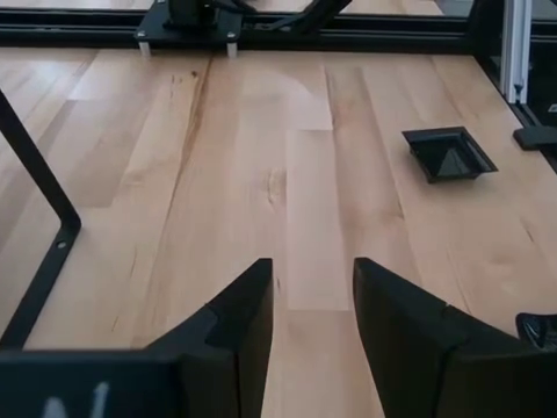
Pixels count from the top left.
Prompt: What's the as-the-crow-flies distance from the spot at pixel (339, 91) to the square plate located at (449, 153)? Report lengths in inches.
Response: Estimated: 5.8 in.

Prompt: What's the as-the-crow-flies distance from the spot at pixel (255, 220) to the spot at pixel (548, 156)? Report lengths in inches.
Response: Estimated: 11.1 in.

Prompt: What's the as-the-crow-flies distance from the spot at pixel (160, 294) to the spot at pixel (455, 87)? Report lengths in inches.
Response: Estimated: 15.3 in.

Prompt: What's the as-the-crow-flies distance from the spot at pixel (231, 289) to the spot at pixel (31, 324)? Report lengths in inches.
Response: Estimated: 8.3 in.

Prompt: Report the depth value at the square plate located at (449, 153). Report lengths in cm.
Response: Depth: 32.6 cm.

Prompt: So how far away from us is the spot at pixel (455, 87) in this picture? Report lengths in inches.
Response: 16.9 in, roughly.

